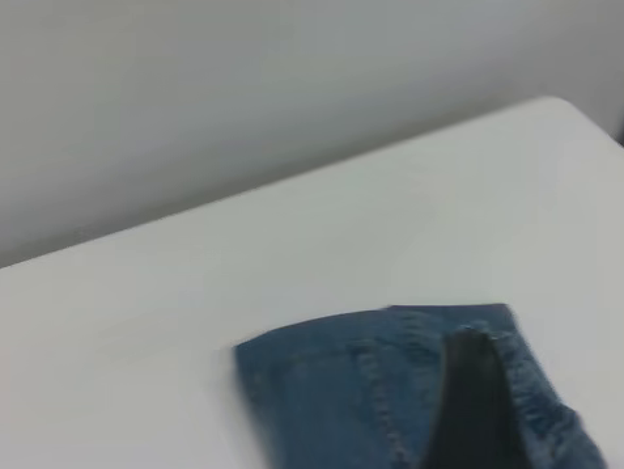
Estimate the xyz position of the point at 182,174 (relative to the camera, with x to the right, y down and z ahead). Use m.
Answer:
(-0.145, -0.067, 0.910)

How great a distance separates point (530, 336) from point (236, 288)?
28.9 centimetres

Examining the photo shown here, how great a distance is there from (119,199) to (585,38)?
742mm

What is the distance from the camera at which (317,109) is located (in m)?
0.961

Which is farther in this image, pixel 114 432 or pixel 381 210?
pixel 381 210

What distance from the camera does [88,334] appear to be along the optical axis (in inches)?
28.48

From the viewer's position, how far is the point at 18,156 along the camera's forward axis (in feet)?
2.549

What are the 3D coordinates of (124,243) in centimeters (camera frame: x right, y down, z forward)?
(-18.3, 0.8, 79.9)

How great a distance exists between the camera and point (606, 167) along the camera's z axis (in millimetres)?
973

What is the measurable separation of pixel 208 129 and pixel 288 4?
16.2 cm

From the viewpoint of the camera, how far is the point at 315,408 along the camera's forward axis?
650mm

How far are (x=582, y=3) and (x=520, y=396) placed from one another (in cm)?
67.4

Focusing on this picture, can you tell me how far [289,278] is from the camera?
795 millimetres

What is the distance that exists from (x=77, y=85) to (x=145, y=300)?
0.209 metres

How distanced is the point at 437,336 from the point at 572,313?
0.593 feet

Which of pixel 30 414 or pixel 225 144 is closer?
pixel 30 414

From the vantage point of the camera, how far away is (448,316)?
73.8cm

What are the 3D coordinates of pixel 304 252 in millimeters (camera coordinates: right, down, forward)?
(-8, 18, 820)

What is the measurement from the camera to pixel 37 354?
0.704 meters

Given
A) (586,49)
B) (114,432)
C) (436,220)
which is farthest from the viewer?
(586,49)

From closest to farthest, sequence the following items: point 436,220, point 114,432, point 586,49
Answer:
point 114,432
point 436,220
point 586,49

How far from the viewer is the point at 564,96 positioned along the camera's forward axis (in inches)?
50.24
